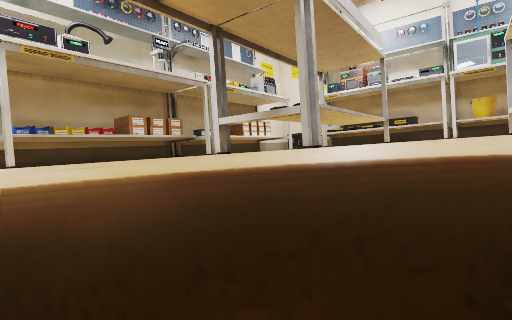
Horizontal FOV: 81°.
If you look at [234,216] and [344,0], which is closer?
[234,216]

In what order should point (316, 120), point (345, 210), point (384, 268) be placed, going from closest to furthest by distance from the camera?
point (384, 268) < point (345, 210) < point (316, 120)

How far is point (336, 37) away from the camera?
7.519 ft

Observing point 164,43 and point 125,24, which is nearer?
point 125,24

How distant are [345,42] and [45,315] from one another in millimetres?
2641

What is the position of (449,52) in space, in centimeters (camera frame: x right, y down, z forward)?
(286.5, -159.2, 444.9)

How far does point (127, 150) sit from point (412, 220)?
11.666 feet

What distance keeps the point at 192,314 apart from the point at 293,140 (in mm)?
5670

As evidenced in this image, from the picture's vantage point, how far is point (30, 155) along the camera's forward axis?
264.5 cm

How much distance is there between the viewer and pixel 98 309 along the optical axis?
0.343 ft

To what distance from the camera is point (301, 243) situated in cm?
16.2

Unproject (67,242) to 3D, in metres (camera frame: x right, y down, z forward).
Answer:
(-0.124, 0.054, 0.197)

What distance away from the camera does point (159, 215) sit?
0.269 m

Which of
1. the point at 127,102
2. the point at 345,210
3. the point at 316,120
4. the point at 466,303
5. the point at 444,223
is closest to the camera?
the point at 466,303

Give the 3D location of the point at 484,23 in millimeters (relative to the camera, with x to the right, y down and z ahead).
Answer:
(3189, -1905, 4193)

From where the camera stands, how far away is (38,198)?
0.480m

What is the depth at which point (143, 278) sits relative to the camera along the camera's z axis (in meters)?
0.129

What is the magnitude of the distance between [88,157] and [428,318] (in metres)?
3.435

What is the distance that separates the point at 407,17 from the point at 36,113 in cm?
516.6

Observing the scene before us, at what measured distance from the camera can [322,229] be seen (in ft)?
0.613

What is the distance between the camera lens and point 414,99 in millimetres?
4768

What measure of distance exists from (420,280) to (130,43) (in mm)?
3940

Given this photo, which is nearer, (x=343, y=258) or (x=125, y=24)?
(x=343, y=258)
